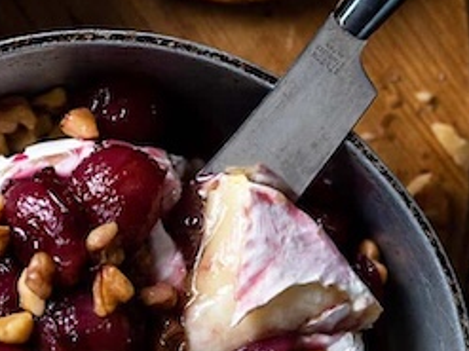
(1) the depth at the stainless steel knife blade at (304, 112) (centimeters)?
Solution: 44
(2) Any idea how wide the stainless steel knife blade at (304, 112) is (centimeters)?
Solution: 2
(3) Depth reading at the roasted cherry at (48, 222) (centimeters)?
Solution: 42
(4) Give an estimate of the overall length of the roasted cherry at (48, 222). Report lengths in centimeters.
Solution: 2
